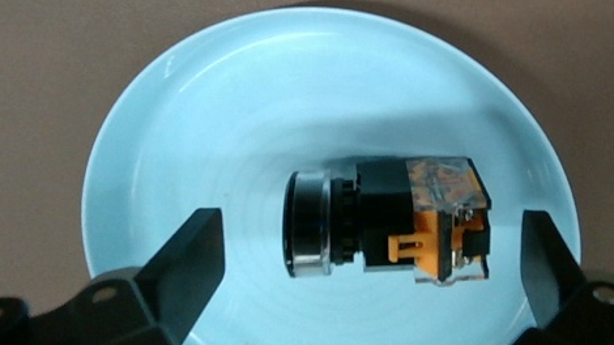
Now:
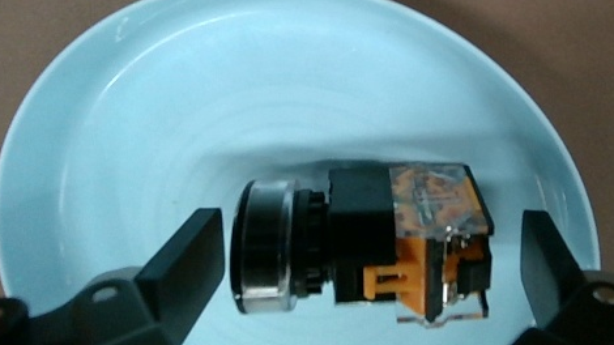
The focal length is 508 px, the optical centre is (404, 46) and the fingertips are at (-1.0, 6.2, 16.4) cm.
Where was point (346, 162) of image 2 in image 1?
[371, 157]
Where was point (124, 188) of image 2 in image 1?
[185, 182]
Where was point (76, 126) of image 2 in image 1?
[147, 133]
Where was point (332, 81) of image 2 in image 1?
[359, 90]
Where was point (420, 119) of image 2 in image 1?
[430, 121]
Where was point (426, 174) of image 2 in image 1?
[436, 165]
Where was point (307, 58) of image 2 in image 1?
[338, 71]
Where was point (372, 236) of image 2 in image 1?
[395, 210]
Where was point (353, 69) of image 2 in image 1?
[375, 81]
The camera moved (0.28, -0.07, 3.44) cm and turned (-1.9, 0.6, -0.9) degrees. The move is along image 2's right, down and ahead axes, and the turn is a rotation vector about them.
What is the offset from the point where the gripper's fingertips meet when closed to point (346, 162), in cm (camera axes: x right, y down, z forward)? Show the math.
In image 1: (371, 157)
Lens distortion: small
Corrected for the turn = (371, 157) rotated by (1.9, -0.6, 0.9) degrees = (364, 139)
Parallax in y = 139 - 162 = -23 px
Pixels from centre = 139 - 46 = 93 px
Depth = (focal length * move down - pixels from centre * move ahead) / parallax = (508 * (-0.07) - 93 * 3.44) / (-23) = (-35.56 - 319.92) / (-23) = -355.48 / (-23) = 15.5 cm
Right of the camera = (x - centre x) * depth / focal length = (346 - 404) * 15.5 / 508 = -1.8 cm
Down from the camera = (y - centre y) * depth / focal length = (162 - 46) * 15.5 / 508 = 3.5 cm
Offset = (right, down, depth) - fingertips = (-1.8, 3.5, 15.5) - (-1.0, 6.2, 16.4) = (-0.8, -2.7, -0.9) cm
If I closed now, would that point be between the fingertips? no
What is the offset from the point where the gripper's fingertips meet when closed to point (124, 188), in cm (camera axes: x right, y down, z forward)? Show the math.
In image 1: (185, 182)
Lens distortion: small
Corrected for the turn = (185, 182) rotated by (1.9, -0.6, 0.9) degrees = (179, 161)
Parallax in x = 179 - 124 = 55 px
Pixels from centre = 179 - 404 = -225 px
Depth = (focal length * move right - pixels from centre * move ahead) / parallax = (508 * 0.28 - (-225) * 3.44) / 55 = (142.24 - (-774)) / 55 = 916.24 / 55 = 16.7 cm
Right of the camera = (x - centre x) * depth / focal length = (124 - 404) * 16.7 / 508 = -9.2 cm
Down from the camera = (y - centre y) * depth / focal length = (188 - 46) * 16.7 / 508 = 4.7 cm
Offset = (right, down, depth) - fingertips = (-9.2, 4.7, 16.7) - (-1.0, 6.2, 16.4) = (-8.2, -1.5, 0.3) cm
If I closed now, would that point be between the fingertips? no
